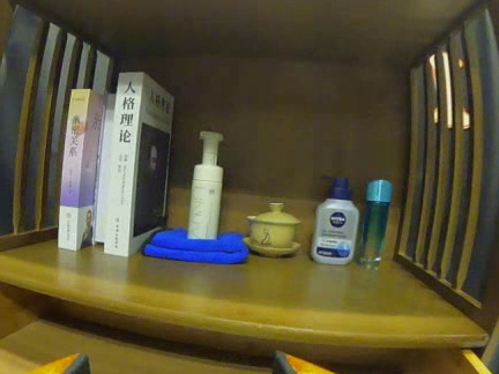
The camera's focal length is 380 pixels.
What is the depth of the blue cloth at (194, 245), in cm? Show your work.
Actual span: about 12.9 cm
Endpoints: (148, 242), (247, 249)
Span in pixels = sqrt((247 - 148)^2 + (249 - 242)^2) = 99 px
Distance = focal length * actual span / span in pixels = 380 * 12.9 / 99 = 49.5 cm
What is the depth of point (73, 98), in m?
0.463
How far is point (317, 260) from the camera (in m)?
0.512
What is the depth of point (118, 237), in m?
0.472
